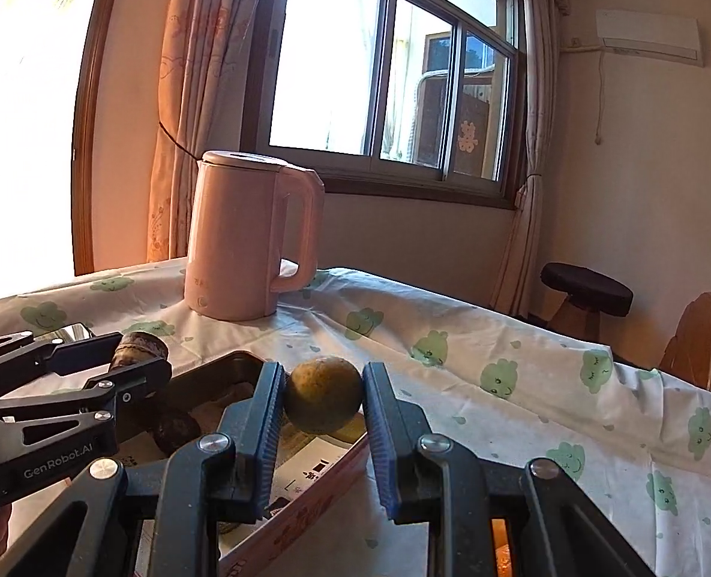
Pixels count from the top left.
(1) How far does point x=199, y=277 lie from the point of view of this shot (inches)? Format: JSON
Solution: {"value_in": 18.1}
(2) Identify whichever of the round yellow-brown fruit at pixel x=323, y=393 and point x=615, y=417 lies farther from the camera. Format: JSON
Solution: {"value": "point x=615, y=417"}
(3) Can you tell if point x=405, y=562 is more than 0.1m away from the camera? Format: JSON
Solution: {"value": true}
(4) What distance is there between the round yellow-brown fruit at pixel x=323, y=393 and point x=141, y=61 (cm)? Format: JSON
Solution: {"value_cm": 113.2}
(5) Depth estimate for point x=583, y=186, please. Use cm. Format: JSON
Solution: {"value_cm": 208.5}
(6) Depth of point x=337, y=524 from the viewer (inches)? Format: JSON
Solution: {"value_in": 8.4}
